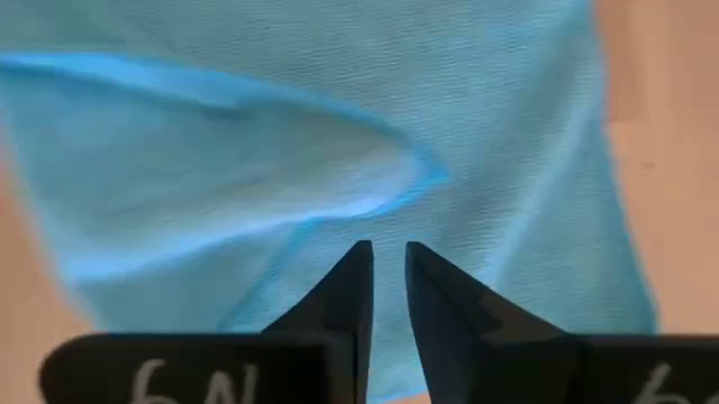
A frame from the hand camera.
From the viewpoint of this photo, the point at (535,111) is 17 cm away.
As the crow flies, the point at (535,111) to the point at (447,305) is 13 cm.
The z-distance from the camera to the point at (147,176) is 17 cm.
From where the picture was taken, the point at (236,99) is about 17 cm away.
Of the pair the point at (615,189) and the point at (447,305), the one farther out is the point at (615,189).
